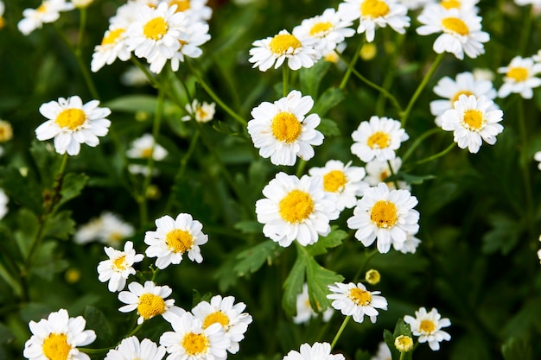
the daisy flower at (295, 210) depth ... 0.248 meters
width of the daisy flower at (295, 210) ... 0.020 meters
